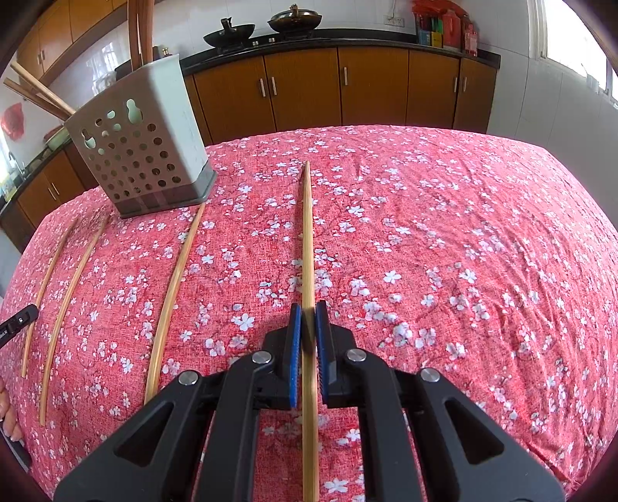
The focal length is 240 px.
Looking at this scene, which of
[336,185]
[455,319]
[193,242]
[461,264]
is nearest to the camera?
[455,319]

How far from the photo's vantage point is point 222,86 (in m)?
0.983

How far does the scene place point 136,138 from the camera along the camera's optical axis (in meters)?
0.152

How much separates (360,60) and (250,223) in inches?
51.29

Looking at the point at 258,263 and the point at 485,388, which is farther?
the point at 258,263

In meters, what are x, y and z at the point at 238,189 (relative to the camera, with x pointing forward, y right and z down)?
(0.222, -0.069, -0.060)

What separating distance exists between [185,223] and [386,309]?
7.21 inches

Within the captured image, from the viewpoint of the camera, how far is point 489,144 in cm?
27.8

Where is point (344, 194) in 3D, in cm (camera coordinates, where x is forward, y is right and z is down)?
(20.2, 3.1, -4.9)

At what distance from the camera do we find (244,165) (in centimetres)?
25.3

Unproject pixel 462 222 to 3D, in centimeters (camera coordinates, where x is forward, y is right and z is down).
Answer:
(17.1, 13.1, -2.4)

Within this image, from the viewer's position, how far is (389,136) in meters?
0.278

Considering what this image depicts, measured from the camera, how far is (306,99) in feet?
3.677

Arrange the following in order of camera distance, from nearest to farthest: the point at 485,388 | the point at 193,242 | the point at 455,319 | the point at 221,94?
the point at 485,388 < the point at 455,319 < the point at 193,242 < the point at 221,94

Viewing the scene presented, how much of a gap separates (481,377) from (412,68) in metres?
1.518

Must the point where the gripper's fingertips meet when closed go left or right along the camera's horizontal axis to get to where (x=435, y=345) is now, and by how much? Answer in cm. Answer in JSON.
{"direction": "right", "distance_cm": 6.8}

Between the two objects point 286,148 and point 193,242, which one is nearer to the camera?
point 193,242

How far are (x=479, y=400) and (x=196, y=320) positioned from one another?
0.570 ft

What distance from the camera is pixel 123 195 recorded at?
20.0cm

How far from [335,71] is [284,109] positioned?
0.361 meters

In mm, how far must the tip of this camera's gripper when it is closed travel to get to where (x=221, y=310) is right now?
56

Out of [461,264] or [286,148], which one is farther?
[286,148]

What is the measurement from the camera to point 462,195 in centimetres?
19.3

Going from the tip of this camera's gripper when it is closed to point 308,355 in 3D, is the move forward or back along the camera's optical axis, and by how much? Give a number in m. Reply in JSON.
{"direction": "back", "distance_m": 0.018}

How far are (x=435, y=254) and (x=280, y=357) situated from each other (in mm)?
129

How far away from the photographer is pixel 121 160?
0.166 m

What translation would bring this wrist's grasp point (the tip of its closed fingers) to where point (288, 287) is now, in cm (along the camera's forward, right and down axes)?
(1.7, -1.4, -1.4)
